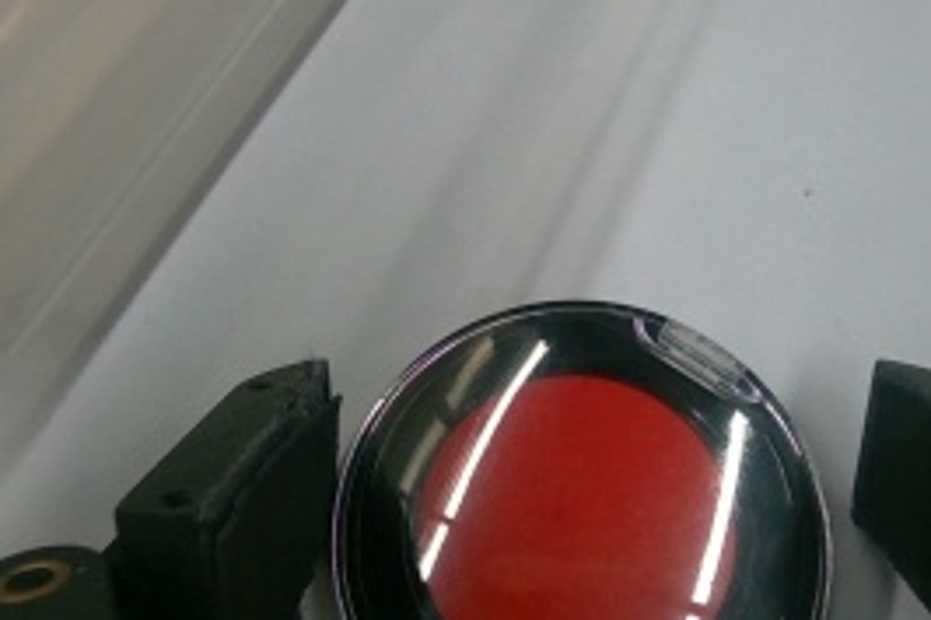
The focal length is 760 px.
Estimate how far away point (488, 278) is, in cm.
12.2
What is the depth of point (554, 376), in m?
0.09
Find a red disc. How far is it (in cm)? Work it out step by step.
Position in the image: (572, 527)
Edge pixels: (418, 534), (729, 534)
Size in pixels = 729 − 418 = 311 px
Physical size ≈ 3.4 cm
Distance from the camera = focal length × physical size / size in pixels = 760 × 3.4 / 311 = 8.3 cm
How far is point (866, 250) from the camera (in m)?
0.12
